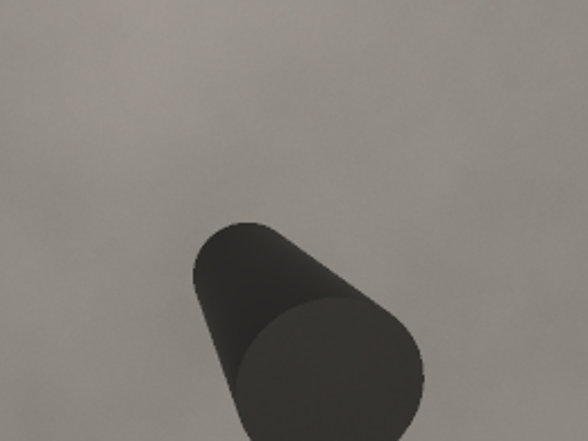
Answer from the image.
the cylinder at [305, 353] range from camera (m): 0.09
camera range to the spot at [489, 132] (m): 0.17
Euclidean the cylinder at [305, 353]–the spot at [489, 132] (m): 0.10
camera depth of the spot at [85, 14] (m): 0.15
